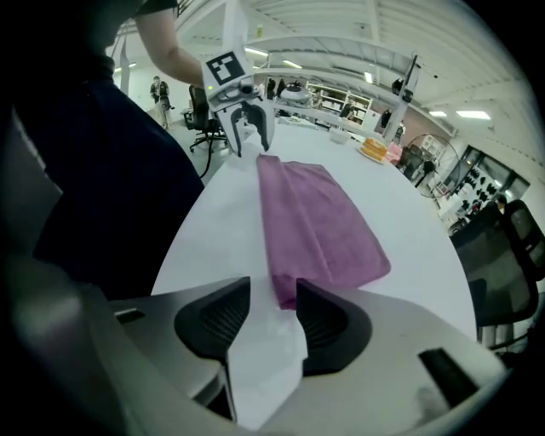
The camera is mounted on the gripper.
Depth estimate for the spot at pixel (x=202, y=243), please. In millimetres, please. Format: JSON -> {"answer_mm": 150}
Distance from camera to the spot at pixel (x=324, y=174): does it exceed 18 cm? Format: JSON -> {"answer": true}
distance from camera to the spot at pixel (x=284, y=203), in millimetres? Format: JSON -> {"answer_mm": 201}
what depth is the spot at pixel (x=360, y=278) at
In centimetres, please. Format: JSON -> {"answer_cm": 13.5}
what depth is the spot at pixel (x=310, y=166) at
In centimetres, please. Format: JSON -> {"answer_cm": 29.8}
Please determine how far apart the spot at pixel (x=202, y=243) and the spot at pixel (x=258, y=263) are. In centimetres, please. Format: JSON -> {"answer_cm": 7.7}
